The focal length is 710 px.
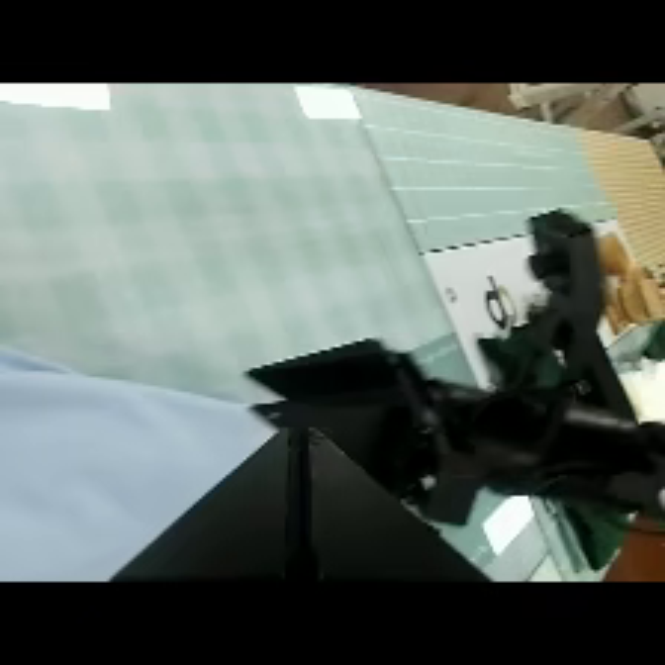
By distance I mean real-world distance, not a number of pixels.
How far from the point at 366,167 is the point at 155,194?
14.52 inches

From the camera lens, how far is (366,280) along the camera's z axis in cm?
82.4

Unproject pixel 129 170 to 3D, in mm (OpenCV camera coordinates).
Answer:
(-153, -147, 605)

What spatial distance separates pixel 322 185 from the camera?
82.0cm

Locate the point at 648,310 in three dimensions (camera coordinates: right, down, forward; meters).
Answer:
(0.699, -0.070, 1.472)

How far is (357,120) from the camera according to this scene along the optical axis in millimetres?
934

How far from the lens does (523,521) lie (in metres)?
0.901

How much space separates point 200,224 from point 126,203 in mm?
78

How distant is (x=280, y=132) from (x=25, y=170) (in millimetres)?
337

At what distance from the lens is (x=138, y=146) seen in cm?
62.2

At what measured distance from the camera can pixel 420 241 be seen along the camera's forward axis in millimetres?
951

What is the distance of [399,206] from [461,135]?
31.9 cm

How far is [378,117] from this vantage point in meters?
0.980

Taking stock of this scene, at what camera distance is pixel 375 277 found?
0.841 m

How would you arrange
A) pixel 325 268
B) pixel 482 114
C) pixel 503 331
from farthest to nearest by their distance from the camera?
pixel 482 114, pixel 503 331, pixel 325 268

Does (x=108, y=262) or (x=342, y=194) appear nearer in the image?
(x=108, y=262)

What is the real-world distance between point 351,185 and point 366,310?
0.170 metres

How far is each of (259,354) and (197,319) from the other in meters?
0.073

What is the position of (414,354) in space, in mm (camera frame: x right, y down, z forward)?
(124, 13, 848)

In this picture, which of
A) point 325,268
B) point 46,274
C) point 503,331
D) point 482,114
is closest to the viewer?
point 46,274

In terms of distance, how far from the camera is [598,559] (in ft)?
3.235

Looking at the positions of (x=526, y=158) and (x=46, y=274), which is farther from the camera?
(x=526, y=158)
